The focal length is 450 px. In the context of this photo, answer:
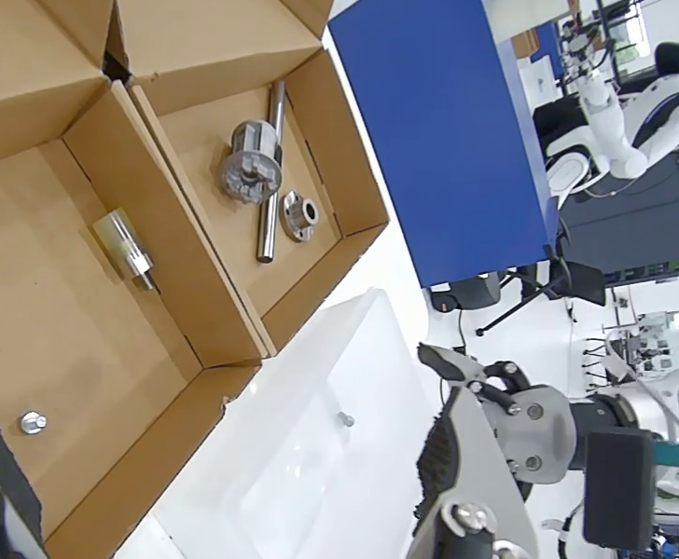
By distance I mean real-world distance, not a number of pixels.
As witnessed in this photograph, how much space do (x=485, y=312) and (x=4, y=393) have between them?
3.519 m

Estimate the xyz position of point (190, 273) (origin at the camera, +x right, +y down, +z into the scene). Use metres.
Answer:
(-0.105, -0.007, 0.316)

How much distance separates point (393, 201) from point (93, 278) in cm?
91.5

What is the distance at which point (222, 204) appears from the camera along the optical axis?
433 mm

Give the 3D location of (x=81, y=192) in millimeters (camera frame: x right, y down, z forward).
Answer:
(-178, -66, 297)

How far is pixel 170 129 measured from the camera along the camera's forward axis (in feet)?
1.292

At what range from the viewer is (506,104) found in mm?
985

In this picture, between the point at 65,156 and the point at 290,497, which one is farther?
the point at 290,497

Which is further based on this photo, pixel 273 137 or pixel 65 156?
pixel 273 137

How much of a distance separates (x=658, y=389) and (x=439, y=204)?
765 mm

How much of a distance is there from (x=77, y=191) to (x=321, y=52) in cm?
35.2

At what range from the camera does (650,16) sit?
599.6 centimetres

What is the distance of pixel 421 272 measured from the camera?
1195mm

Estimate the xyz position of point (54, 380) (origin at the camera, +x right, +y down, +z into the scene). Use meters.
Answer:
(-0.175, 0.059, 0.241)

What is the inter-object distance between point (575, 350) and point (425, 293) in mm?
4567

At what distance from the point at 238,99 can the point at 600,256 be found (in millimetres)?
5863

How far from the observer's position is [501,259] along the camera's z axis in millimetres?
1111

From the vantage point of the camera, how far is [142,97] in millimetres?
286

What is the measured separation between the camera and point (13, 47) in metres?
0.223

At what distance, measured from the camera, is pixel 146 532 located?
267 mm

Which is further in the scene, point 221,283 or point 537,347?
point 537,347

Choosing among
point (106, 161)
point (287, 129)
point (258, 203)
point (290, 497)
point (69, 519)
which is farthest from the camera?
point (287, 129)

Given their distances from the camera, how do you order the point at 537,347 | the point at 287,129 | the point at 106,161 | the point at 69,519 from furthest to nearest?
1. the point at 537,347
2. the point at 287,129
3. the point at 106,161
4. the point at 69,519
